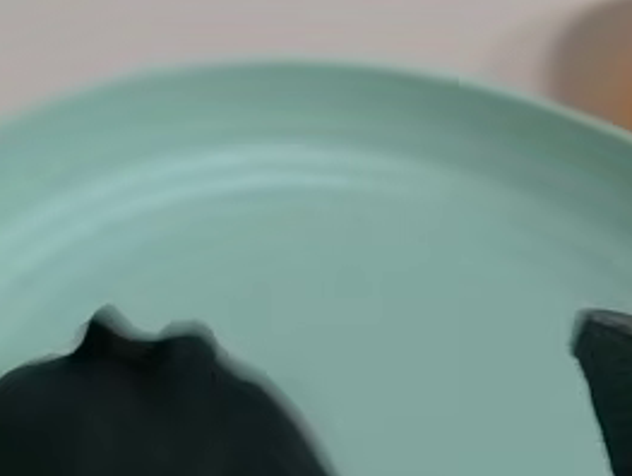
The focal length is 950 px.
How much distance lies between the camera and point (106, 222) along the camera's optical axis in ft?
0.60

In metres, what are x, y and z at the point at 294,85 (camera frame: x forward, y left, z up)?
(0.207, 0.005, 0.033)

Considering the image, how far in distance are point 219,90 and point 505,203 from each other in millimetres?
65

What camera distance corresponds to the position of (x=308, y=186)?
20.4cm

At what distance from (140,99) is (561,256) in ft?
0.30

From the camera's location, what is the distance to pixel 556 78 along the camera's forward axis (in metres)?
0.28

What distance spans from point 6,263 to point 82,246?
1.6 centimetres

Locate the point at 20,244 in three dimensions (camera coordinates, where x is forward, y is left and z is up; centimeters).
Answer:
(17.2, 5.5, -0.1)

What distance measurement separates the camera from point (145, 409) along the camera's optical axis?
0.10 meters

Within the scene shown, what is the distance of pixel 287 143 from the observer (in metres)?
0.21

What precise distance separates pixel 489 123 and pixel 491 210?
1.9 centimetres

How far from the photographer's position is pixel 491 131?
21.2cm

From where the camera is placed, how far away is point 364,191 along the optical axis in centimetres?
20.6

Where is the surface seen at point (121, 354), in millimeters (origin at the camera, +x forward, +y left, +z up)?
(108, 22, -14)

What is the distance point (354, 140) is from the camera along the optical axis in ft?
0.69

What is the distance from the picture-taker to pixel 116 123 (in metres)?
0.19

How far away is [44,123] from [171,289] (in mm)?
42
